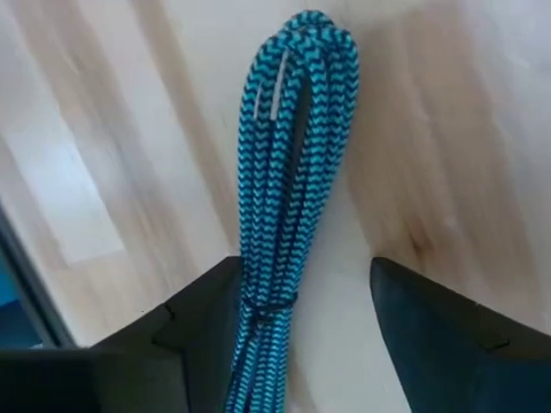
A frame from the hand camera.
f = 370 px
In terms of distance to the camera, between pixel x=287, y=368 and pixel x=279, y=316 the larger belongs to pixel x=287, y=368.
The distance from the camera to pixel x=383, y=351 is 0.116 m.
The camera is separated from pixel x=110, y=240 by 0.148 m.
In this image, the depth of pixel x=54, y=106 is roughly 0.134 m.
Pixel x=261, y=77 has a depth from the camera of 0.091 m.
